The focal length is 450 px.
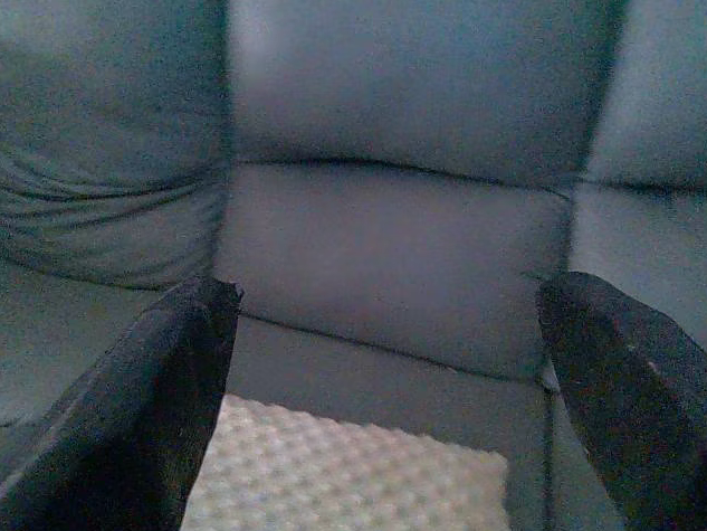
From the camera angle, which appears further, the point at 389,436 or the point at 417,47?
the point at 417,47

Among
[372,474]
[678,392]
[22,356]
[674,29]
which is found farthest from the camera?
[22,356]

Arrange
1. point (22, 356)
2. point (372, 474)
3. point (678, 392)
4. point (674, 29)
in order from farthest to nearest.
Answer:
1. point (22, 356)
2. point (674, 29)
3. point (372, 474)
4. point (678, 392)

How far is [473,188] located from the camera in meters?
0.612

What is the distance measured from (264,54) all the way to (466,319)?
459 millimetres

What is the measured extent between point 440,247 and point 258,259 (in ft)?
0.927

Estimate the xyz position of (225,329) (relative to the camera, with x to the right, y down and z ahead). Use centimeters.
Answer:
(-2.6, 1.3, 9.1)

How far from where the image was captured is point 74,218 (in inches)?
30.49

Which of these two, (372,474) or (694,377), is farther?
(372,474)

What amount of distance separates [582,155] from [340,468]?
46.3 cm

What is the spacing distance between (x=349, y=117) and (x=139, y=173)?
37.2 cm

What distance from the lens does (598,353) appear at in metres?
0.078

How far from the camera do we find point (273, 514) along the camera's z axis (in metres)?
0.375

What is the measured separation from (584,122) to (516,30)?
0.136 metres

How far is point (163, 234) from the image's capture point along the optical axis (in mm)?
763

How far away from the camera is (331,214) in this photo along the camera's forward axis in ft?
2.176

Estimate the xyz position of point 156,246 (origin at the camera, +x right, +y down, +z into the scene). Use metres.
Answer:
(-0.332, -0.032, 0.764)

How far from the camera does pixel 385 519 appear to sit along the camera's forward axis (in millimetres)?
368

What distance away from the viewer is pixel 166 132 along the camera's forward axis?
0.717m

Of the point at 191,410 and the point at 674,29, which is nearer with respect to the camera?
the point at 191,410

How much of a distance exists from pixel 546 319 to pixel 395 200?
0.546m

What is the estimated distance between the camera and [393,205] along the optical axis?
2.089ft

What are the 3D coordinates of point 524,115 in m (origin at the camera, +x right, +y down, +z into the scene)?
(0.210, -0.184, 0.550)
